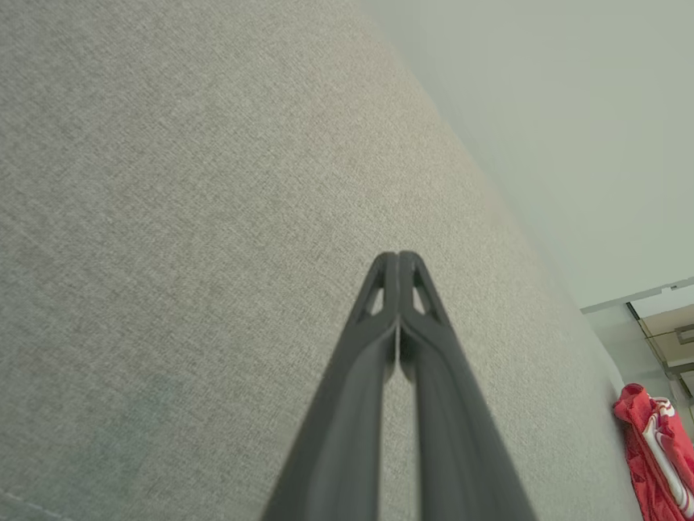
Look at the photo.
Operator: Does pixel (277, 210) lie beyond 50 cm of the camera?
Robot: no
Operator: How far from pixel (277, 210) is pixel (229, 128)? (in cm)
Robot: ~5 cm
Operator: Nearer to camera: pixel (229, 128), or pixel (511, 294)?
Robot: pixel (229, 128)
Operator: Checking: how far is pixel (266, 291) from my camera right now? (in cm)
Robot: ~19 cm
Operator: Can you tell how far pixel (539, 378) is from the camera? (in cm)
Robot: ~34 cm
Operator: Is the gap between the camera and pixel (643, 181) smaller than 100 cm?
Robot: yes
Operator: Give me the depth of pixel (474, 14). (in cm)
Robot: ~61 cm
Operator: What is the true 3D distance from pixel (266, 291) to pixel (474, 14)? (in cm)
Robot: ~64 cm
